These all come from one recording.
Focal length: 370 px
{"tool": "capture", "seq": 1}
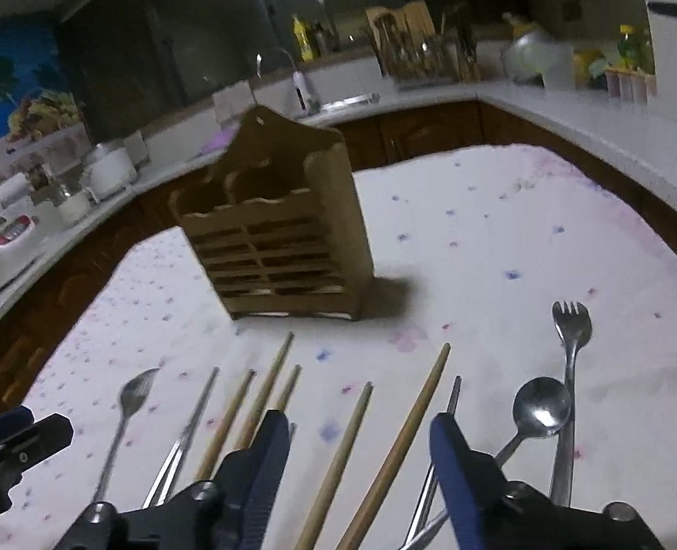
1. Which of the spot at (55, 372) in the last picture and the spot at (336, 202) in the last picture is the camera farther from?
the spot at (55, 372) in the last picture
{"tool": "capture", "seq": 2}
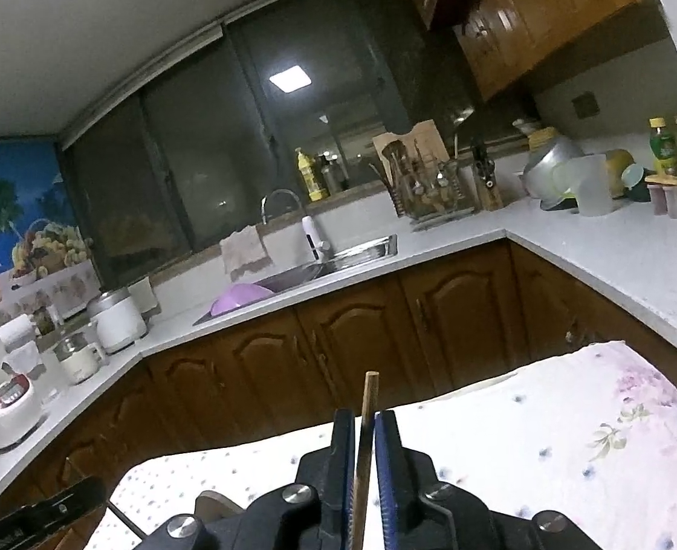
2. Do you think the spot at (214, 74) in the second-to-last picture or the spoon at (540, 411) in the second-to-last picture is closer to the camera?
the spoon at (540, 411) in the second-to-last picture
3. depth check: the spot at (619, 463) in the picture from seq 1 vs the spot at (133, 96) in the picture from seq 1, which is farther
the spot at (133, 96) in the picture from seq 1
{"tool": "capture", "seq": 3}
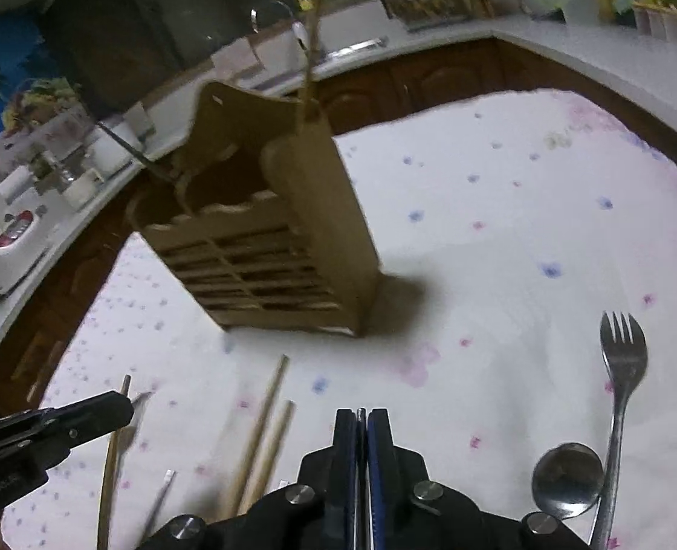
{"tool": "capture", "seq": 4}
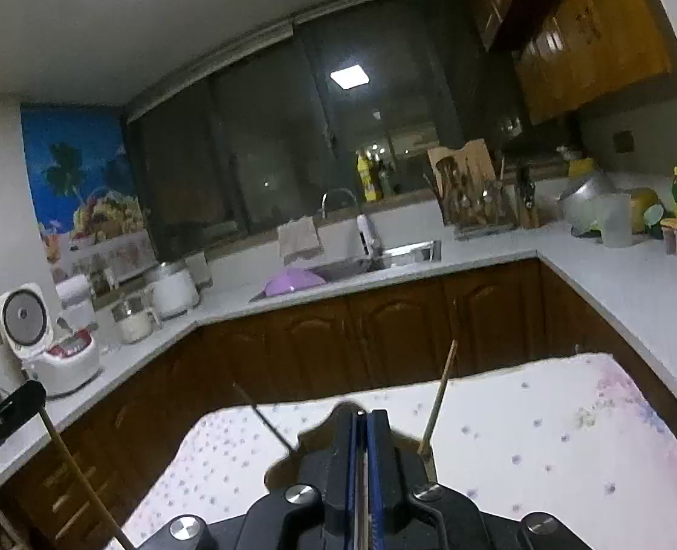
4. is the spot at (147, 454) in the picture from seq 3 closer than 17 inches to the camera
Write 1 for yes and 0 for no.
1
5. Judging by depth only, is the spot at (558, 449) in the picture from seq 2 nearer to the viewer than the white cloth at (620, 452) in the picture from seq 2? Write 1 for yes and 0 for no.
0
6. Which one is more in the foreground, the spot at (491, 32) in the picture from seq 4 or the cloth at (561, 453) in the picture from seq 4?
the cloth at (561, 453) in the picture from seq 4
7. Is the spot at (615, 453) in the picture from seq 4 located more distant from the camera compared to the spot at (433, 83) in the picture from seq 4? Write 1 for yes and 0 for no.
0
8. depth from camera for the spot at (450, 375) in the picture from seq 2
about 47.2 inches
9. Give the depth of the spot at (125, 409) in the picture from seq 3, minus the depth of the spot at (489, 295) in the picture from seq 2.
-37.2 inches
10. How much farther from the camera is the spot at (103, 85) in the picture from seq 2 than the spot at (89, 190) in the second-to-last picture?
14.2 inches
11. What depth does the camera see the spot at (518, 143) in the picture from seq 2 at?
about 58.1 inches
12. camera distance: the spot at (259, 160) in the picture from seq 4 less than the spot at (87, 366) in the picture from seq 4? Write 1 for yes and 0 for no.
0
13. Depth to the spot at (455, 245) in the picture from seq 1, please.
about 14.3 inches
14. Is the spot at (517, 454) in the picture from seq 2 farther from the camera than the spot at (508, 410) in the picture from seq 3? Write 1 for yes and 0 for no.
1
